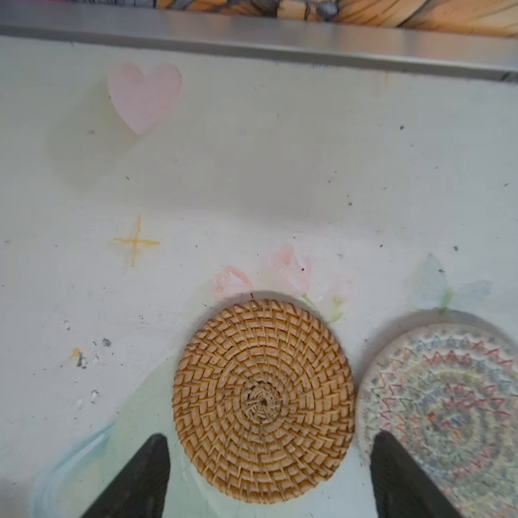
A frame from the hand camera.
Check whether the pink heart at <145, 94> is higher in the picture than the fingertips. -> Yes.
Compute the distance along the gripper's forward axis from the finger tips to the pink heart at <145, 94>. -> 18.6 cm or so.
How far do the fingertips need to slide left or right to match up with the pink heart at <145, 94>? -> Best guess: 8.3 cm to the left.
